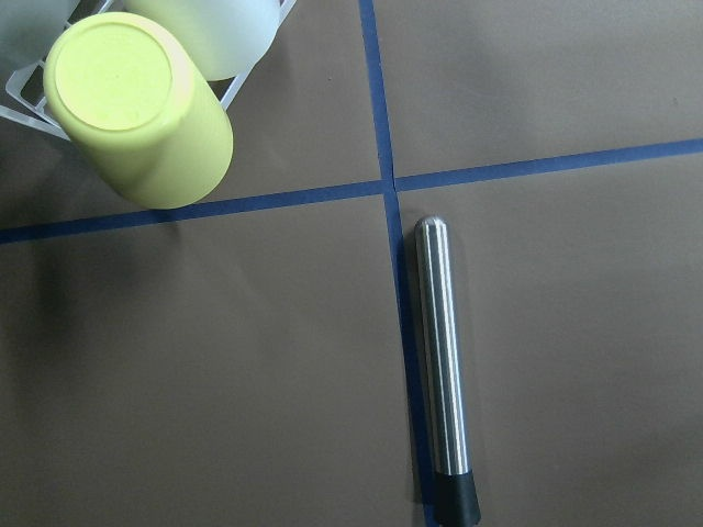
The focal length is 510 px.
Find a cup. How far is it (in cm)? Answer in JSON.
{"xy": [127, 96], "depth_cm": 19.9}
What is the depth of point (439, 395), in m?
0.35
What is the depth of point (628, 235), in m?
0.35
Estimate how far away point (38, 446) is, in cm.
35.9
